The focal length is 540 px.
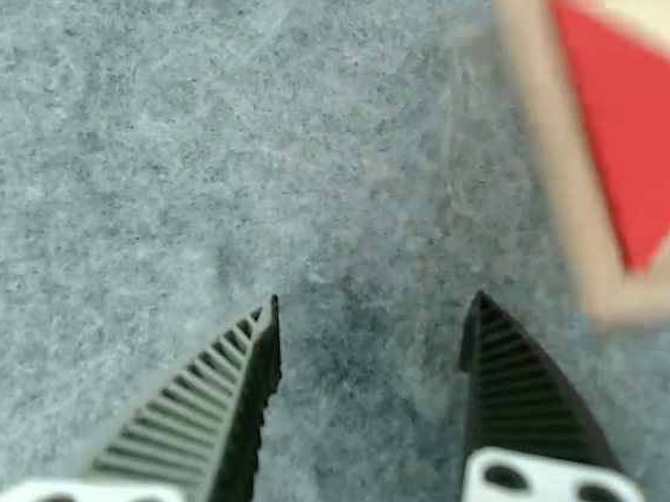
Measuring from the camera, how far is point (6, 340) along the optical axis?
125mm

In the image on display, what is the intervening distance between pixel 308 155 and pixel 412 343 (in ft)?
0.17

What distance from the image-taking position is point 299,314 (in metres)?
0.13

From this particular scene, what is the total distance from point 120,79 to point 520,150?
10.3 cm

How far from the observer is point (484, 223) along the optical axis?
5.15 inches

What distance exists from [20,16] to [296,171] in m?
0.09

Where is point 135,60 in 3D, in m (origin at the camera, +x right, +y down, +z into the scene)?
(-0.052, -0.049, 0.138)

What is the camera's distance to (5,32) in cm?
13.9

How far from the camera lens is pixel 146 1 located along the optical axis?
0.461 feet

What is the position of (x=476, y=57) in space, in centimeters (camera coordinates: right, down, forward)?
(3.7, -5.0, 13.9)

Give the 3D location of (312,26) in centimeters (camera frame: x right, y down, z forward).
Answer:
(-0.6, -5.9, 14.1)

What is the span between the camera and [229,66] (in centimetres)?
13.8

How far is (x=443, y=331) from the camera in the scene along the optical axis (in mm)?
126

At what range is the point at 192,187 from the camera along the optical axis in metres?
0.13

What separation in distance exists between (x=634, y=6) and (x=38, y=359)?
17.2 cm

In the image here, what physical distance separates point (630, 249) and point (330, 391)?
0.08 metres

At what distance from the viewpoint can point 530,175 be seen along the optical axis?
133 mm

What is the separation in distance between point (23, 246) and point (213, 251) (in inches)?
1.79
